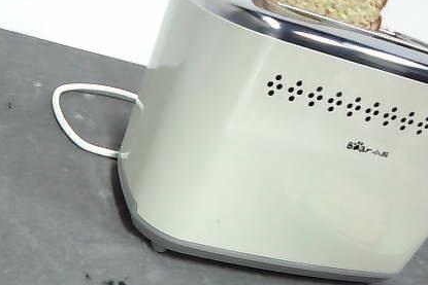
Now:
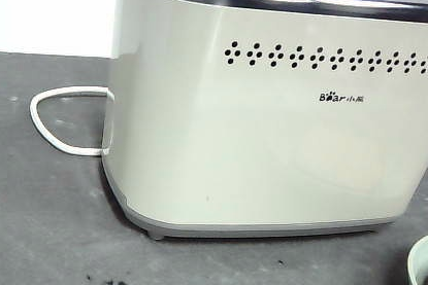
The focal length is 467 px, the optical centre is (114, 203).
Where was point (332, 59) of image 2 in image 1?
[368, 110]
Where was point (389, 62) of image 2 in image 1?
[420, 124]
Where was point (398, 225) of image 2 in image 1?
[391, 283]
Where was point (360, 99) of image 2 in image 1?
[385, 154]
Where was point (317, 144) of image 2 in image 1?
[334, 189]
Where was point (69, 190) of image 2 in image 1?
[79, 186]
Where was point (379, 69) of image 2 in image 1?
[409, 129]
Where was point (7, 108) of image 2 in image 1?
[30, 93]
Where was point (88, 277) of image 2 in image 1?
[86, 275]
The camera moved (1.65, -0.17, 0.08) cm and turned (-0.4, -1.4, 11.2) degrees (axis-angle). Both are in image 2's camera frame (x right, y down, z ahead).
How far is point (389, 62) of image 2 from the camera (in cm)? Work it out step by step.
In image 1: (420, 124)
Lens distortion: small
Without the rotation = (420, 124) rotated by (0.4, 1.4, -11.2) degrees = (415, 59)
Shift in x = 415 - 389 = 26 px
Pixels from centre = 415 - 114 = 301 px
Depth = (focal length * move right - pixels from centre * move ahead) / shift = (467 * 1.65 - 301 * 0.08) / 26 = (770.55 - 24.08) / 26 = 746.47 / 26 = 28.7 cm
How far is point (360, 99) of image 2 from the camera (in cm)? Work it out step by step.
In image 1: (385, 154)
Lens distortion: small
Without the rotation = (385, 154) rotated by (0.4, 1.4, -11.2) degrees = (385, 96)
Shift in x = 385 - 360 = 25 px
Pixels from centre = 385 - 114 = 271 px
Depth = (focal length * move right - pixels from centre * move ahead) / shift = (467 * 1.65 - 271 * 0.08) / 25 = (770.55 - 21.68) / 25 = 748.87 / 25 = 30.0 cm
